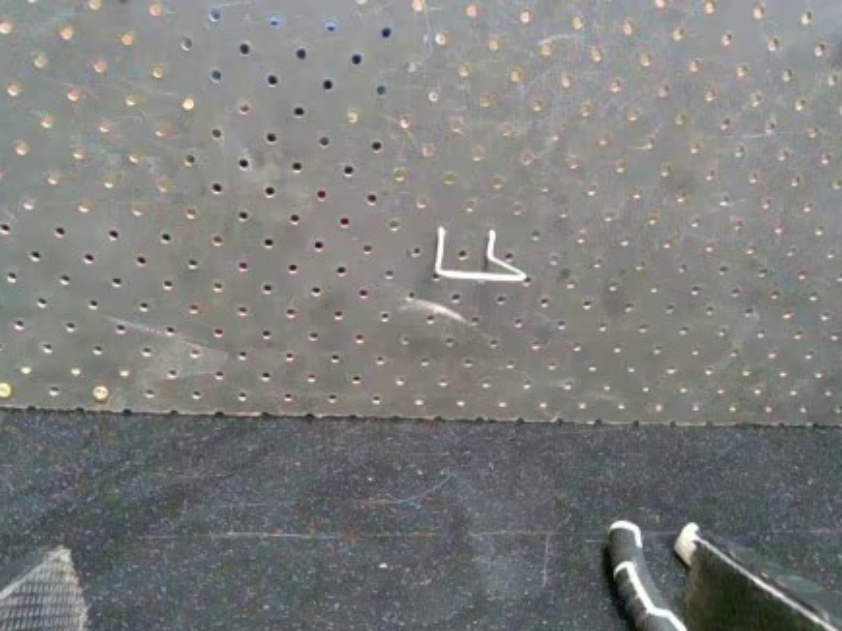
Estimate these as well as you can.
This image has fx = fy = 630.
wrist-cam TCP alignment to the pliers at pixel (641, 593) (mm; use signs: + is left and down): (-111, 141)
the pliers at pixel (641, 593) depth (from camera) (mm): 271
